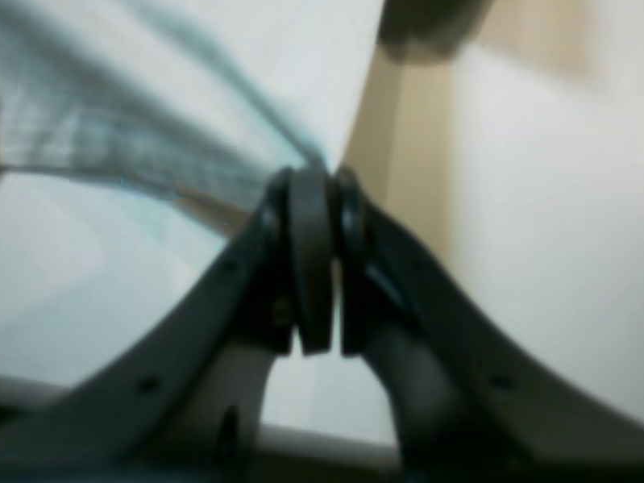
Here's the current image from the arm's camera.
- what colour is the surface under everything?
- it's white.
- Measure the straight-line distance from point [533, 442] to the point at [78, 143]. Use millimeters.
- 161 millimetres
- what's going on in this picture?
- a blurry close-up of a dark gripper reaching toward a piece of pale bluish cloth on a white surface, with something tan next to it.
- Which one's further back, point [533, 442] or point [572, 298]?
- Point [572, 298]
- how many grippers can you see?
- just one
- I'd like the distance from the camera to the point at [78, 143]. Use millimeters.
- 154 millimetres
- Estimate the camera's range to point [561, 185]. Use millimeters.
- 175 millimetres
